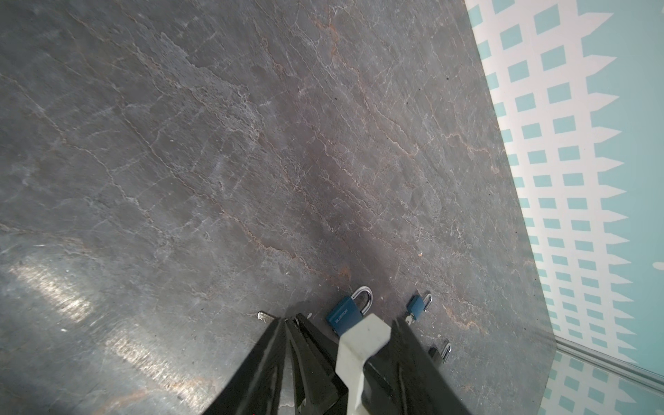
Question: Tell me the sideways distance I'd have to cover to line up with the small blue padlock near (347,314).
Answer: 1.4 cm right

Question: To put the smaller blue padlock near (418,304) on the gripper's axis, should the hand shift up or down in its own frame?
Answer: down

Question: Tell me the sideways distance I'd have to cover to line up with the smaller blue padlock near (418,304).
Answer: 12.3 cm right

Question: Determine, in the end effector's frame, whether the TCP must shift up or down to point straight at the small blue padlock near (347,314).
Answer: down

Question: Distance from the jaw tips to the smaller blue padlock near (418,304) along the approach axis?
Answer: 17.5 cm

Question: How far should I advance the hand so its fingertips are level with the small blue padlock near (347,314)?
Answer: 11.7 cm

